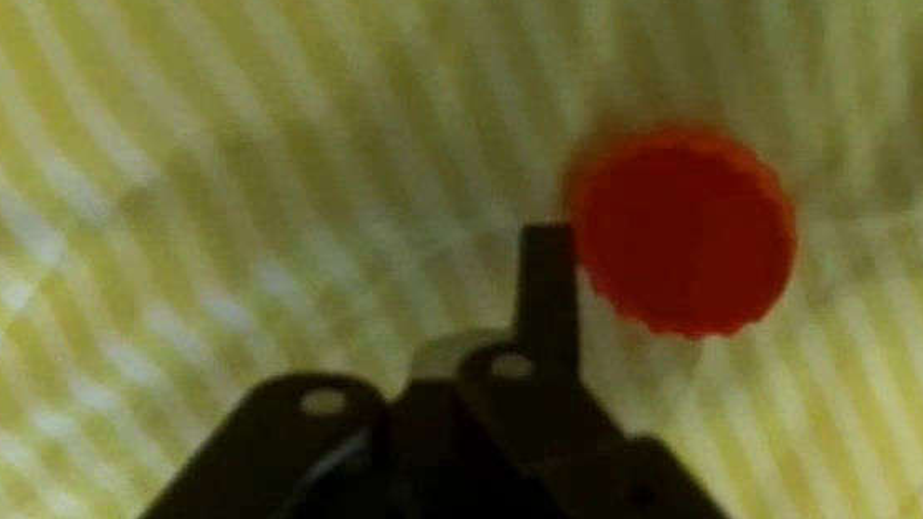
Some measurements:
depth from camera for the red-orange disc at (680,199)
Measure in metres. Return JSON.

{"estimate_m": 0.162}

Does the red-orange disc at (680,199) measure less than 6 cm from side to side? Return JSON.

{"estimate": true}

